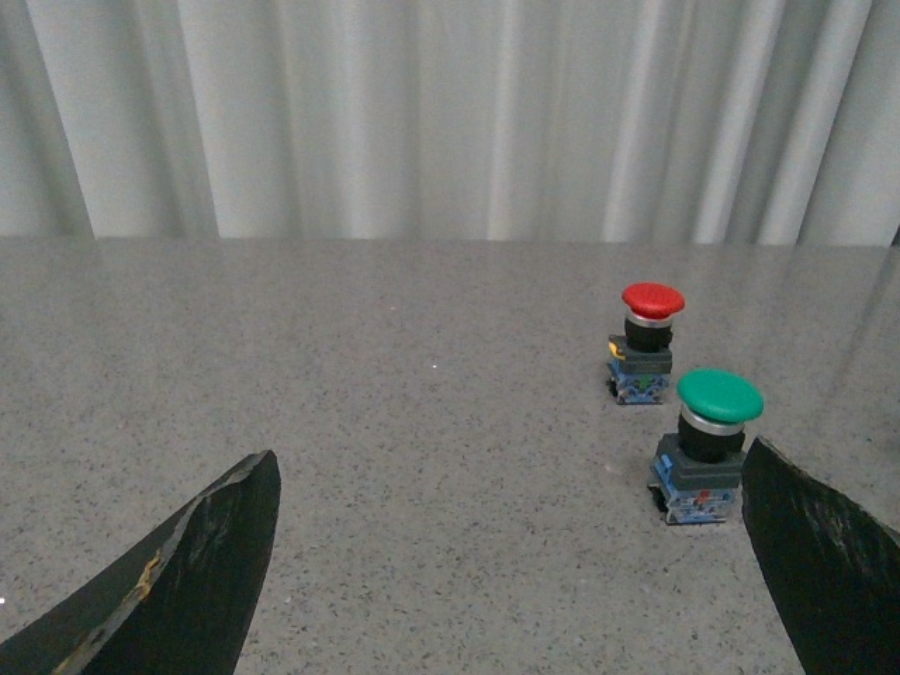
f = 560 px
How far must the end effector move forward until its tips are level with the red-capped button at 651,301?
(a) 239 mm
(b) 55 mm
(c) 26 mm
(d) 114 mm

a

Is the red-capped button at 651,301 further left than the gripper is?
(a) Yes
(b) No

b

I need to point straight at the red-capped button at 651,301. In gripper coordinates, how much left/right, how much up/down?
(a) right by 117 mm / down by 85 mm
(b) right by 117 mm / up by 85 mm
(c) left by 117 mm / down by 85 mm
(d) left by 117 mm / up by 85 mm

a

